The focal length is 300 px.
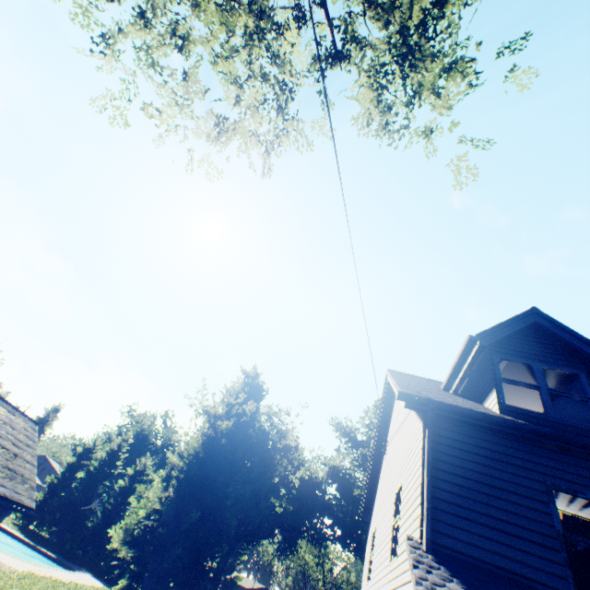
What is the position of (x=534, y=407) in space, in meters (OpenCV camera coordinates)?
(7.06, 3.33, 8.71)

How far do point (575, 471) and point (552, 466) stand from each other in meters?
0.37

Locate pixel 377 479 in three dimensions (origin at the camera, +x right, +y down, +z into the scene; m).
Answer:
(3.67, 8.22, 13.12)

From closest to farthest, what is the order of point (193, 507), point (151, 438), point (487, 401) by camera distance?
point (487, 401)
point (193, 507)
point (151, 438)

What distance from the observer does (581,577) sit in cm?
940

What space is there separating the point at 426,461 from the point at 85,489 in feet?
172

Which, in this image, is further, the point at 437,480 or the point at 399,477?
the point at 399,477

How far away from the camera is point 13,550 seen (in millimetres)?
29656

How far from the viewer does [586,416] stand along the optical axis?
6828mm

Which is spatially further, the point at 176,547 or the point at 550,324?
the point at 176,547

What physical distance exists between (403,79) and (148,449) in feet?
240

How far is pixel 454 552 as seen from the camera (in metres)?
4.71

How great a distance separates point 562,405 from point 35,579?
30.6m

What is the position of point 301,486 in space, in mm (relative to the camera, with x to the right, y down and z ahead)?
(1142, 31591, 48719)

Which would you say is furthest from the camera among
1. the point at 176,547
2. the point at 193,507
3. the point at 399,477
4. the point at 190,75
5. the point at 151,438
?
the point at 151,438

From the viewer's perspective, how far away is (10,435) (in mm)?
10898

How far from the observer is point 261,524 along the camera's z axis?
4688cm

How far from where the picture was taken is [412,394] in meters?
6.28

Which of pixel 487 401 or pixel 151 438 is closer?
pixel 487 401

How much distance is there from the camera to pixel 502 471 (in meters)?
5.52

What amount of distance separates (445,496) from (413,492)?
2.53ft

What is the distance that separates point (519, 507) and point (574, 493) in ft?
3.50

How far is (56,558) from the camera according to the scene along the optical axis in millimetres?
29016
